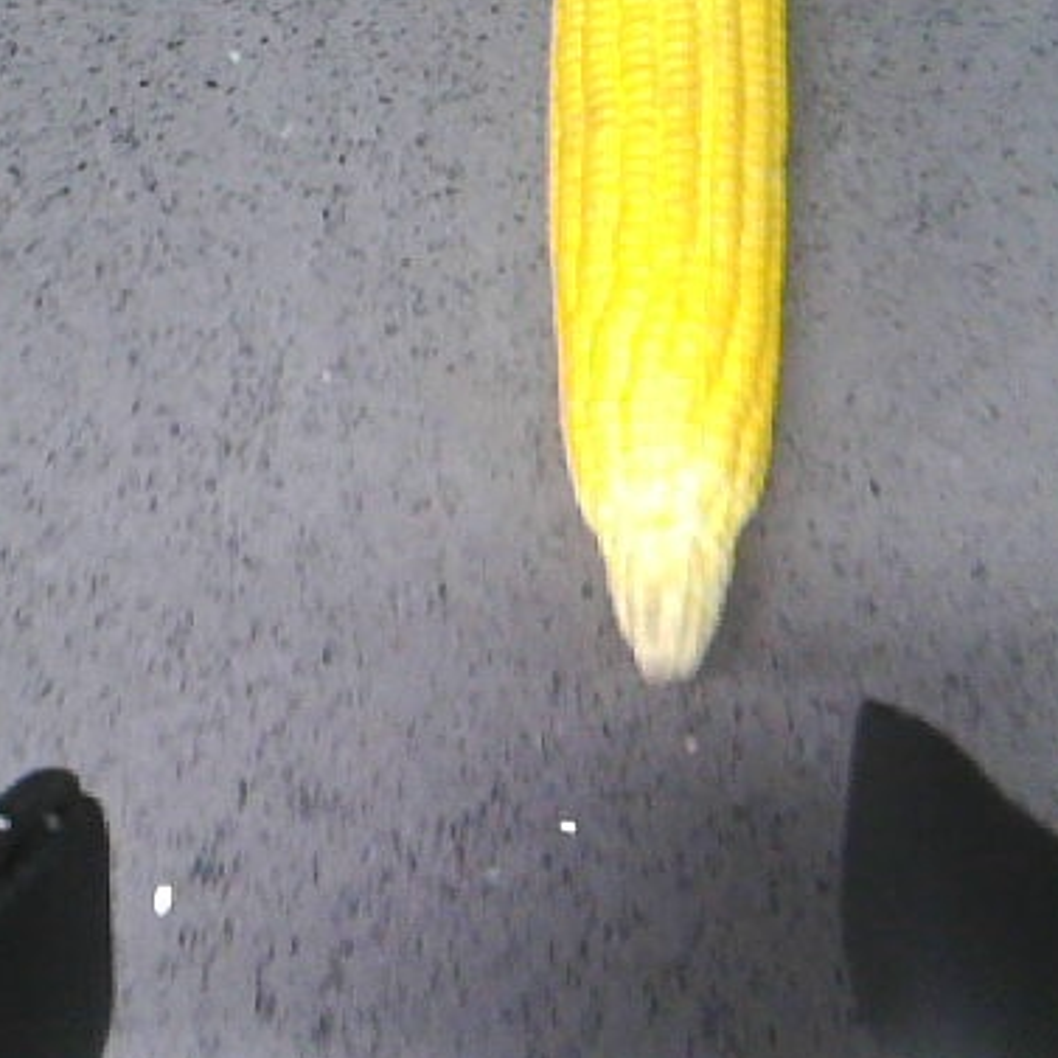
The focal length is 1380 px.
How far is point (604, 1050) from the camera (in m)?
0.260
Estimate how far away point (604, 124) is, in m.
0.281
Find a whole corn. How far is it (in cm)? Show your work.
Location: (669, 209)
Edges: (551, 260), (787, 260)
Apparent span = 787 - 551 = 236 px
Physical span ≈ 4.8 cm
Distance = focal length * physical span / apparent span = 1380 * 4.8 / 236 = 28.1 cm
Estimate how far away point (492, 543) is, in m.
0.293
